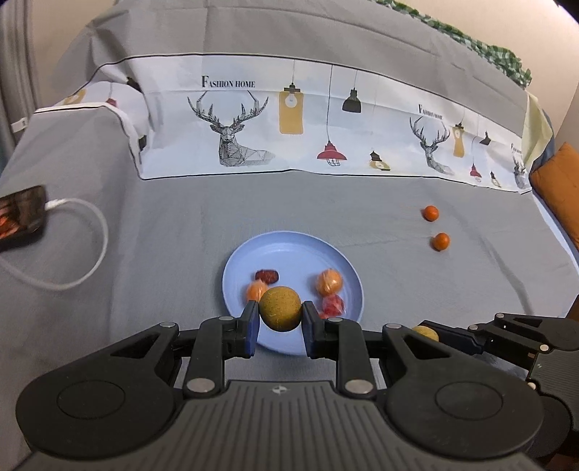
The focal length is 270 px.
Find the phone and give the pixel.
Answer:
[20, 214]

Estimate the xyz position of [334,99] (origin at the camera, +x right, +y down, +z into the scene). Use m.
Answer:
(0.132, -0.359, 0.608)

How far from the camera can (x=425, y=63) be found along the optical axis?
0.583 metres

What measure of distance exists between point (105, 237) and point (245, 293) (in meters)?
0.195

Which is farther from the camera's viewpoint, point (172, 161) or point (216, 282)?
point (172, 161)

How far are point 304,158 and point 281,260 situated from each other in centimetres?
31.0

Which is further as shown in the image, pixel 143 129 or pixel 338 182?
pixel 338 182

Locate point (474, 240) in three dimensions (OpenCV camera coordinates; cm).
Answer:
(46.8, -0.3, 53.4)

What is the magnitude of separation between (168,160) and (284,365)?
1.515 ft

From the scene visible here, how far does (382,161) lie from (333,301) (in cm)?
48.1

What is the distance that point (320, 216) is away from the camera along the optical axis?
497 mm

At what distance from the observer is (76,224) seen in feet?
0.750

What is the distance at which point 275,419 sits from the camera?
49 millimetres

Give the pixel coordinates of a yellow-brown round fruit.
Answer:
(280,308)

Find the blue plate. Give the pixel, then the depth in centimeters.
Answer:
[290,250], 41.9 centimeters

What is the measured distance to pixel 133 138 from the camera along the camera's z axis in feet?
1.378

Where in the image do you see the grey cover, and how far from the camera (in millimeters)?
(163, 217), 429 millimeters

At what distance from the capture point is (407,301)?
39.8 cm

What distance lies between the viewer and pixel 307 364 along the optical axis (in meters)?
0.311

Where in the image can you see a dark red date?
(267,276)

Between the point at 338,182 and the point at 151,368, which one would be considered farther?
the point at 338,182

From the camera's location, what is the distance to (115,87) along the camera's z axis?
0.410 metres
